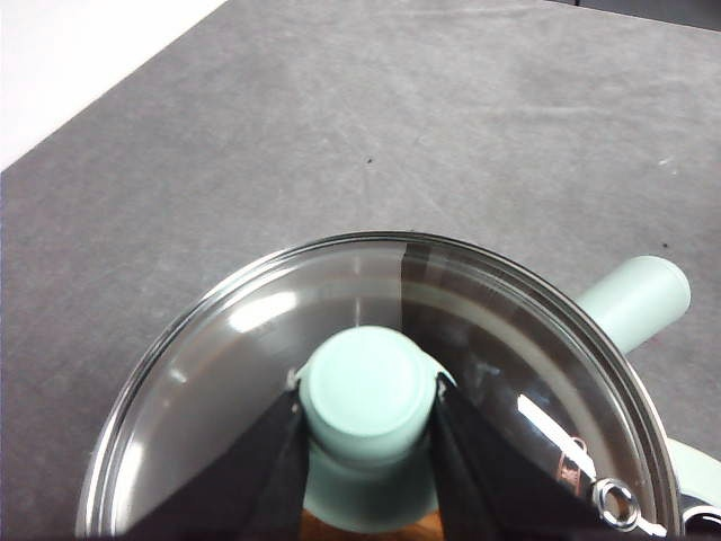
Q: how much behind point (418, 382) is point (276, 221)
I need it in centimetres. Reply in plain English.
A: The gap is 29.9 centimetres.
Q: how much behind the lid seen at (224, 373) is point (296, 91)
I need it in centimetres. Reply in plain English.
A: The gap is 35.5 centimetres.
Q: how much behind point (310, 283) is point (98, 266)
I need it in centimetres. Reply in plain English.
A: The gap is 19.2 centimetres.
